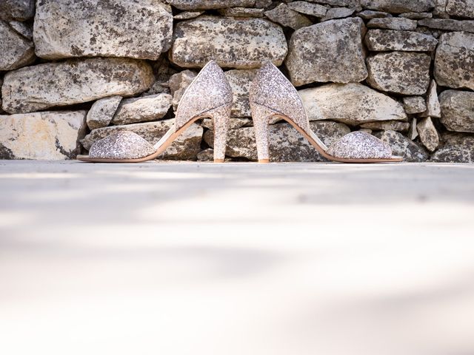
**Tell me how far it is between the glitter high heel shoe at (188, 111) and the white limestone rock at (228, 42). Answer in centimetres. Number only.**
18.4

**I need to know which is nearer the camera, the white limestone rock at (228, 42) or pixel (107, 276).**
pixel (107, 276)

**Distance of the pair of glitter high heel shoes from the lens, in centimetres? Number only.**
107.5

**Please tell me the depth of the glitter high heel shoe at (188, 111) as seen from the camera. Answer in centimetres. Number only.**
106.5

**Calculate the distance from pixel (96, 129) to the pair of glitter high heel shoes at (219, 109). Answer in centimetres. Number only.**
23.3

